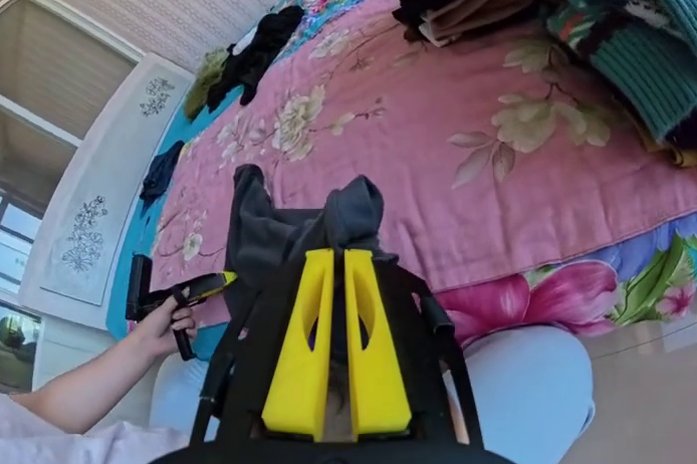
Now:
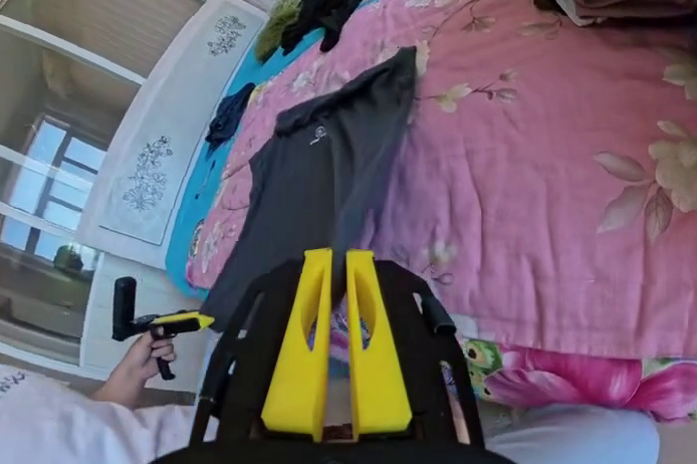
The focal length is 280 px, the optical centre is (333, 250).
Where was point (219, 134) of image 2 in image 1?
[152, 190]
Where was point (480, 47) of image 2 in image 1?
[362, 82]
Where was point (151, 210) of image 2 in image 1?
[89, 270]
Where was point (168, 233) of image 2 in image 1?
[107, 292]
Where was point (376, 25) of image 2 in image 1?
[285, 77]
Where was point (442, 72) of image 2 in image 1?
[333, 107]
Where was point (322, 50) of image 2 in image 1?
[242, 104]
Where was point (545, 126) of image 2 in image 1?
[408, 127]
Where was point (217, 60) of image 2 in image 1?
[148, 121]
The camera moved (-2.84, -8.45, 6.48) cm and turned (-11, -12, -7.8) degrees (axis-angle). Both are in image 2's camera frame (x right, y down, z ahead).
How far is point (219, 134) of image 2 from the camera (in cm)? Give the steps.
In image 1: (152, 190)
Lens distortion: too large to triangulate
Estimated depth ≈ 118.3 cm
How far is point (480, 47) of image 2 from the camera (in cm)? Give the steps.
In image 1: (362, 82)
Lens distortion: too large to triangulate
Estimated depth ≈ 33.6 cm
